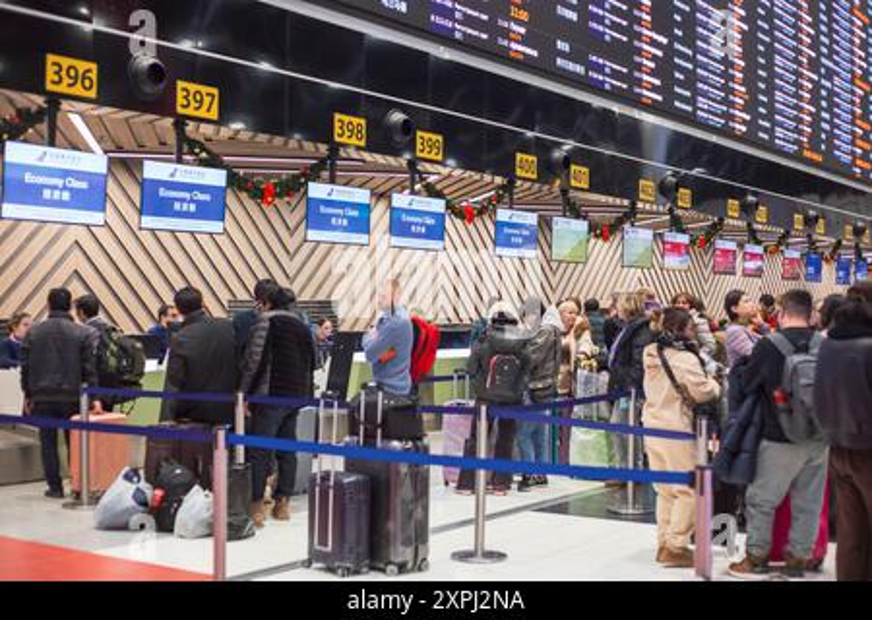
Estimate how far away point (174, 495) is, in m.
6.08
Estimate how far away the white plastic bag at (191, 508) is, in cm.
584.0
